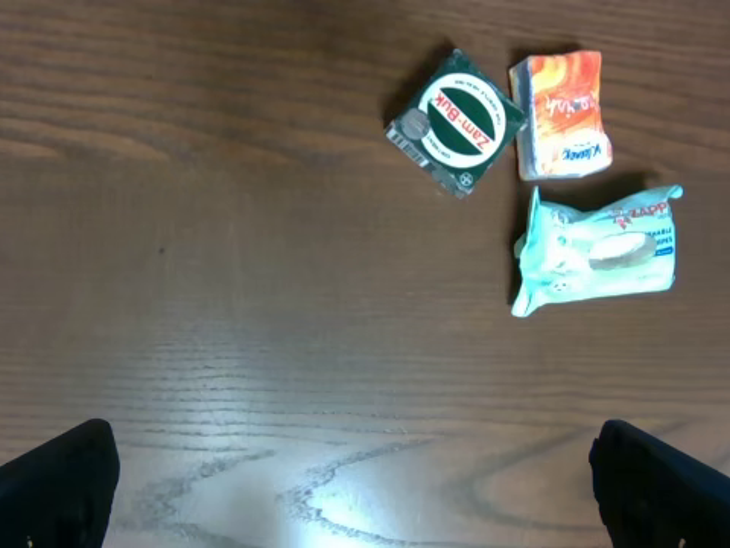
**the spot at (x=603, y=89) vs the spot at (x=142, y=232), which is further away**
The more distant is the spot at (x=603, y=89).

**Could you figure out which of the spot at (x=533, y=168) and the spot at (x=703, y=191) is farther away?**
The spot at (x=703, y=191) is further away.

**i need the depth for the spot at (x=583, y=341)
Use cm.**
I'd say 34.9 cm.

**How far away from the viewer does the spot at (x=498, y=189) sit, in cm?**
Depth: 33.1 cm.

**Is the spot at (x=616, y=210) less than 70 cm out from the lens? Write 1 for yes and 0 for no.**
1

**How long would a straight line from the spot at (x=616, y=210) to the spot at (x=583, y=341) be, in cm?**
roughly 9.6 cm

